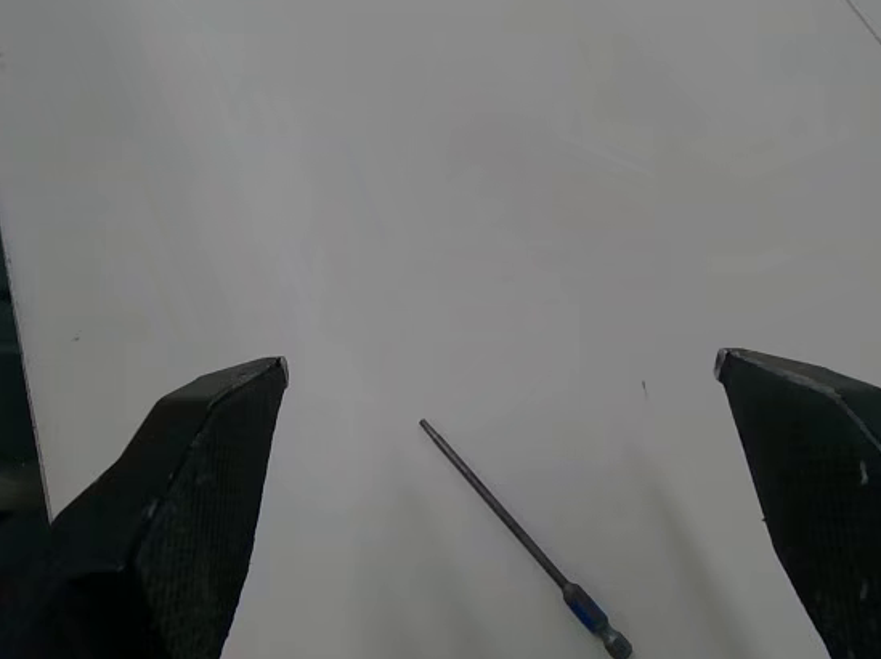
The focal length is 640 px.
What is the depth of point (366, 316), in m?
0.22
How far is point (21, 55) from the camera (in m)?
0.24
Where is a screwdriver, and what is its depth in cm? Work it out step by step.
Pixel: (583, 605)
Opposite edges: (429, 424), (627, 658)
Size in pixels = sqrt((627 - 429)^2 + (658 - 424)^2) = 307 px
Physical size: about 8.9 cm
Distance = focal length * physical size / size in pixels = 640 * 8.9 / 307 = 18.6 cm
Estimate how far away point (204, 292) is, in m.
0.22
